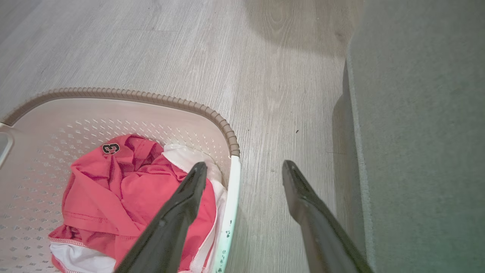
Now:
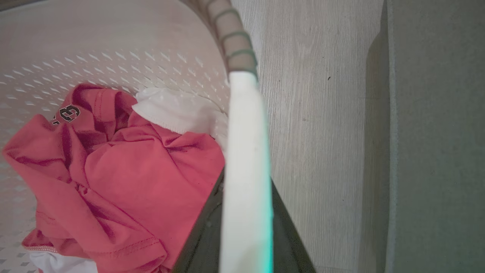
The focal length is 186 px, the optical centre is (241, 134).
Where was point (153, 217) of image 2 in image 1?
out of view
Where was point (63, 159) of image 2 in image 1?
moved
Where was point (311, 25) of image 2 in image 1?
[280, 83]
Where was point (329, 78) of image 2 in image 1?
[297, 131]
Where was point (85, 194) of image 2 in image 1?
moved
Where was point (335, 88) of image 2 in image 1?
[304, 141]
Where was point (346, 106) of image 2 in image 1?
[314, 160]
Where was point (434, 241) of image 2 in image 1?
out of view
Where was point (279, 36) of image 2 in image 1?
[251, 89]
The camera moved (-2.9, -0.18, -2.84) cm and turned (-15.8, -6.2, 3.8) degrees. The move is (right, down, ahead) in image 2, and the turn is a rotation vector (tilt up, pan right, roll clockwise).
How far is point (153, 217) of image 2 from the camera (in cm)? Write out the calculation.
Same point in image 1: out of view, so can't triangulate
Estimated depth ≈ 15.9 cm
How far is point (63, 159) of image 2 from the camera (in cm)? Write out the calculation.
Same point in image 1: it moved, so can't triangulate
Estimated depth ≈ 16.6 cm
